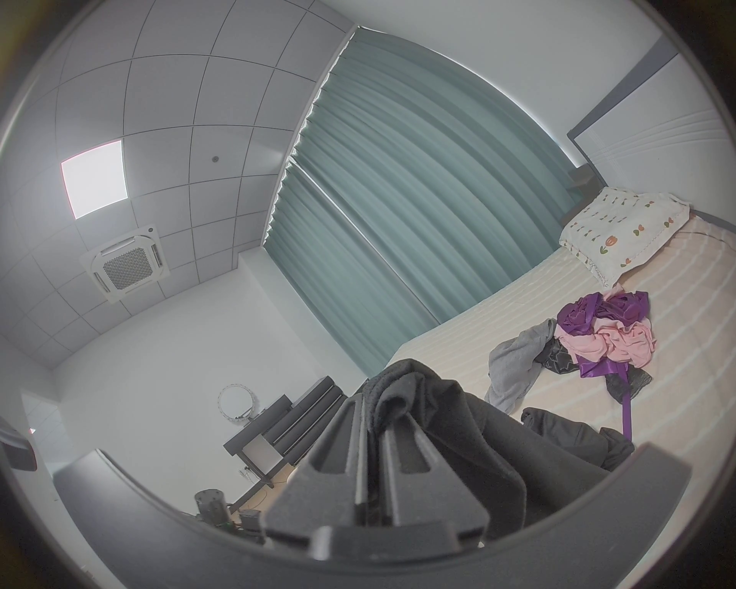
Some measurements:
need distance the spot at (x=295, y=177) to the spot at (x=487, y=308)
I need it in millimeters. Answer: 2462mm
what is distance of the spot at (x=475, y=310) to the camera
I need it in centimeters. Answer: 122.5cm
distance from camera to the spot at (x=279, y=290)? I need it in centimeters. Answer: 294.3cm
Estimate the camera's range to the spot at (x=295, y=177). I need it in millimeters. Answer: 2147mm
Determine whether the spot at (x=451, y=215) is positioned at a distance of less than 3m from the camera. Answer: Yes
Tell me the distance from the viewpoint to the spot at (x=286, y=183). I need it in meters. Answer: 2.268m
